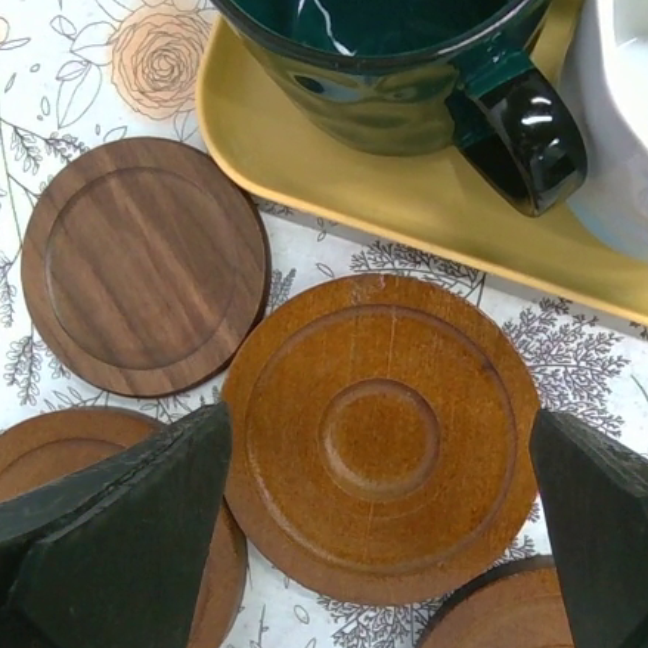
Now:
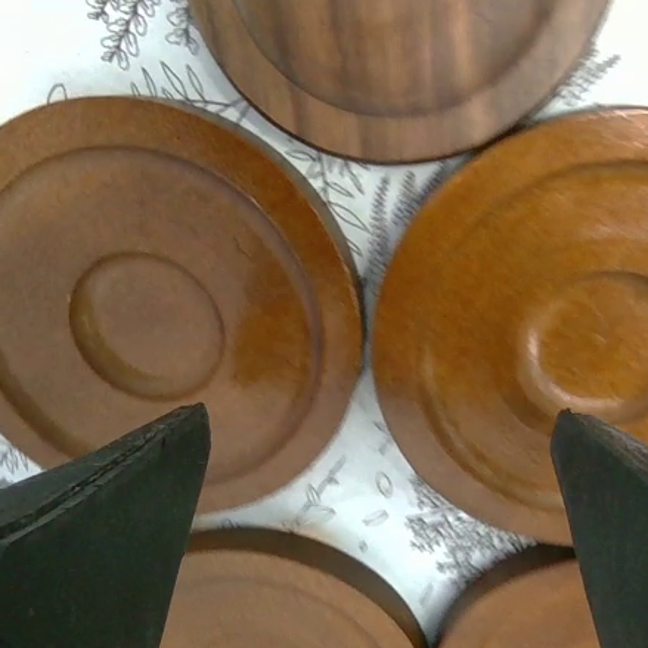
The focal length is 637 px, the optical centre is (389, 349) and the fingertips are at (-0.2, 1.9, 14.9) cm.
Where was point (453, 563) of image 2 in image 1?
out of view
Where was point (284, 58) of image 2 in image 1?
[111, 356]
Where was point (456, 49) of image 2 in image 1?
[199, 308]
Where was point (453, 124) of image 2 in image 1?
[215, 347]
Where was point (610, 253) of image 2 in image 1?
[343, 375]
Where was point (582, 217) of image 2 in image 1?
[313, 362]
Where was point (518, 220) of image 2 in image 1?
[277, 382]
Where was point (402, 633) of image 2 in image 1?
out of view
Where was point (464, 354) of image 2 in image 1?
[292, 483]
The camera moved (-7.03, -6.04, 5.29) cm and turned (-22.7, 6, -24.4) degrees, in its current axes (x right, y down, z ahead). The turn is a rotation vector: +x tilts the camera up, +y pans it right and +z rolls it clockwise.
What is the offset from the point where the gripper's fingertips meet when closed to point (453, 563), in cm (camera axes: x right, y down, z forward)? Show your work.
In image 1: out of view, so can't triangulate
Estimated depth ≈ 18.9 cm
Right of the camera = (x - centre x) × depth / focal length = (453 - 389) × 18.9 / 637 = 1.9 cm
Down from the camera = (y - centre y) × depth / focal length = (563 - 349) × 18.9 / 637 = 6.3 cm
Offset = (right, down, depth) - fingertips = (1.9, 6.3, 18.9) - (-0.2, 1.9, 14.9) = (2.1, 4.4, 4.0) cm
Would the fingertips close on that exact spot? no
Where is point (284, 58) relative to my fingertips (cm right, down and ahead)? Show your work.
In image 1: (111, 356)
Lens distortion: small
Without the rotation = (111, 356) rotated by (22.7, -6, 24.4) degrees = (74, -68)
Disparity in x = 74 - 284 = -210 px
Pixels from centre = 74 - 389 = -315 px
Depth = (focal length × move right - pixels from centre × move ahead) / disparity = (637 × (-7.03) - (-315) × 5.29) / (-210) = (-4478.11 - (-1666.35)) / (-210) = -2811.76 / (-210) = 13.4 cm
Right of the camera = (x - centre x) × depth / focal length = (284 - 389) × 13.4 / 637 = -2.2 cm
Down from the camera = (y - centre y) × depth / focal length = (58 - 349) × 13.4 / 637 = -6.1 cm
Offset = (right, down, depth) - fingertips = (-2.2, -6.1, 13.4) - (-0.2, 1.9, 14.9) = (-2.0, -8.0, -1.5) cm
Would the fingertips close on that exact spot? no
